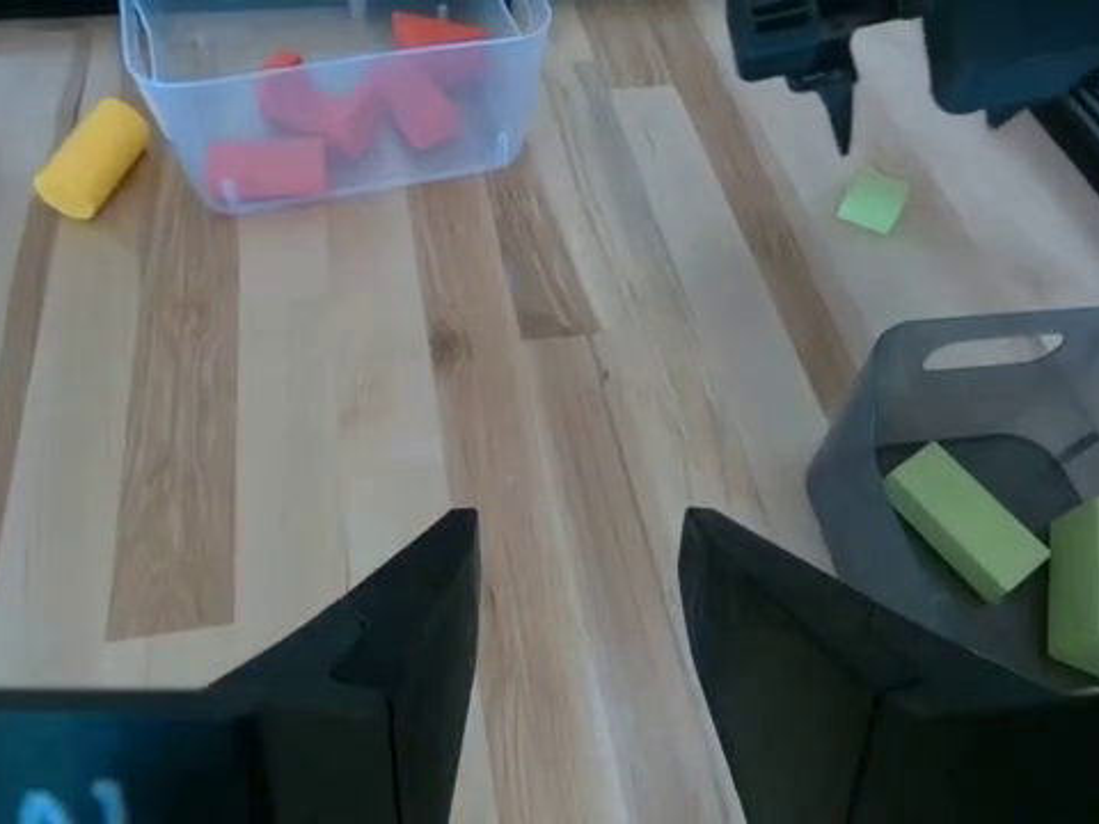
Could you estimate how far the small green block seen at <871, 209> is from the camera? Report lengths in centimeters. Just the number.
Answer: 40.2
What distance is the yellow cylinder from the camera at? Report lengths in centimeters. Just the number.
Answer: 36.1
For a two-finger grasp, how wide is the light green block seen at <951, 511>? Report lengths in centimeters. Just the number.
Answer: 3.2
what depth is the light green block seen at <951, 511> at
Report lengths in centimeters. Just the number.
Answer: 29.9
